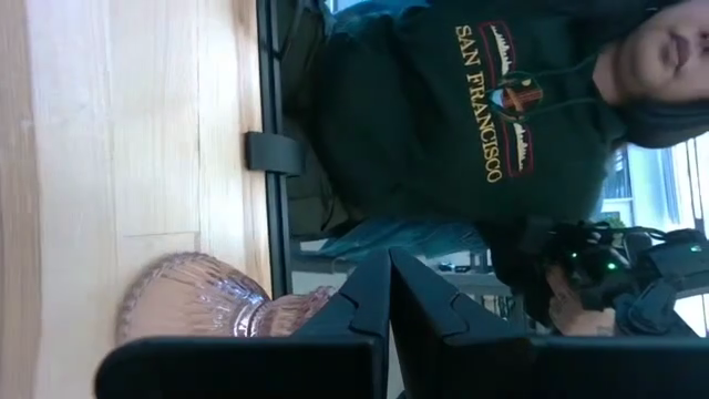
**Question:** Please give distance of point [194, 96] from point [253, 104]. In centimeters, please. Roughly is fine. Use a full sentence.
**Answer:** A straight line from point [194, 96] to point [253, 104] would be 5 cm long.

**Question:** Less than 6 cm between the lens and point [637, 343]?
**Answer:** yep

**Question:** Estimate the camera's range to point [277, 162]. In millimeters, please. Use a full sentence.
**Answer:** Point [277, 162] lies at roughly 263 mm from the camera.

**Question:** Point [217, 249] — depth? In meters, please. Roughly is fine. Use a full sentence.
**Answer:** In camera coordinates, point [217, 249] has a depth of 0.22 m.

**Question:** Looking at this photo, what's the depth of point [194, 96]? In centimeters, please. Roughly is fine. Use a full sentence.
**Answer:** The range from the camera to point [194, 96] is 21 cm.

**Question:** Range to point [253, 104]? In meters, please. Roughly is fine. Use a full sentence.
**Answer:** The distance from the camera to point [253, 104] is 0.26 m.

